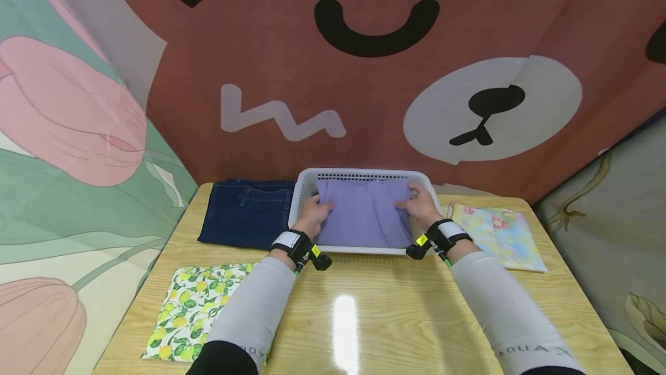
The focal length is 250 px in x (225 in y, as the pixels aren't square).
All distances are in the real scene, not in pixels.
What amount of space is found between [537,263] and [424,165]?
36.3 centimetres

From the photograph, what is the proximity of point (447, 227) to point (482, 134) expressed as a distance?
270 millimetres

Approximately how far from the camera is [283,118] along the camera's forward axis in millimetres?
546

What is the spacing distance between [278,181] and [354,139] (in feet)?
0.99

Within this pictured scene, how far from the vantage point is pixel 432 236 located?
458 mm

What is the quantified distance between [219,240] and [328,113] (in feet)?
1.42

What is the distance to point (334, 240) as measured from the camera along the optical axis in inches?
21.91

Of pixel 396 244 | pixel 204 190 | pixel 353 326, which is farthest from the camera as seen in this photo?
pixel 204 190

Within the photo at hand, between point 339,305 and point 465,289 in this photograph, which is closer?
point 465,289

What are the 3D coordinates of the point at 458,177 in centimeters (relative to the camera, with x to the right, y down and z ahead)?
(34.8, -3.2, 67.0)

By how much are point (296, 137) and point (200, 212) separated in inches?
14.81

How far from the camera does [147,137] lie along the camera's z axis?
1.797 feet

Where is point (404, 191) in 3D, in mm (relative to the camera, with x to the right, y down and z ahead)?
(190, 11, 635)

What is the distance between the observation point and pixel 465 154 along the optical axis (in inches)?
23.50

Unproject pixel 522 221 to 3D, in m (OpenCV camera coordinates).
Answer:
(0.508, 0.099, 0.652)

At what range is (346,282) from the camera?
565mm

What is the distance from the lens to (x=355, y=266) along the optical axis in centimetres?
59.2

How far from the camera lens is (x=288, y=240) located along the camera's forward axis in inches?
17.11

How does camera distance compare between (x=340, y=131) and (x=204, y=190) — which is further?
(x=204, y=190)

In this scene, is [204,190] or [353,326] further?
[204,190]

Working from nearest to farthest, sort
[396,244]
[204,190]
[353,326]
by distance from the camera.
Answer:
[353,326]
[396,244]
[204,190]

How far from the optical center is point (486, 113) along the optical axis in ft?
1.67

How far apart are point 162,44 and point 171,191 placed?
1.241ft
